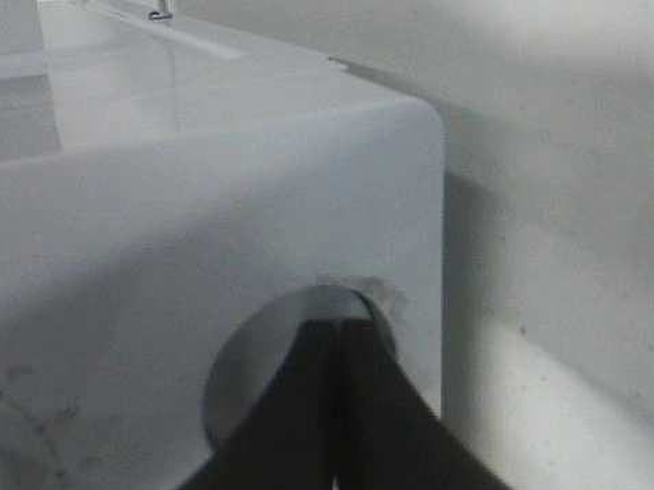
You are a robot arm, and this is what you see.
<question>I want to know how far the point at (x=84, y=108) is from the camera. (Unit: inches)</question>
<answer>I'd estimate 4.5in.</answer>
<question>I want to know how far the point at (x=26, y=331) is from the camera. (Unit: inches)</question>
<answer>I'd estimate 3.6in.</answer>
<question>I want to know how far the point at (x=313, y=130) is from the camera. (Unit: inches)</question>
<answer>I'd estimate 4.1in.</answer>
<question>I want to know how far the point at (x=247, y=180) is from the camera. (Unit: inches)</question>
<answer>I'd estimate 3.9in.</answer>
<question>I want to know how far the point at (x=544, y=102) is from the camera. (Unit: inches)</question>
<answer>I'd estimate 4.6in.</answer>
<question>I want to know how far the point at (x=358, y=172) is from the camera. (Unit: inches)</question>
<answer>I'd estimate 4.3in.</answer>
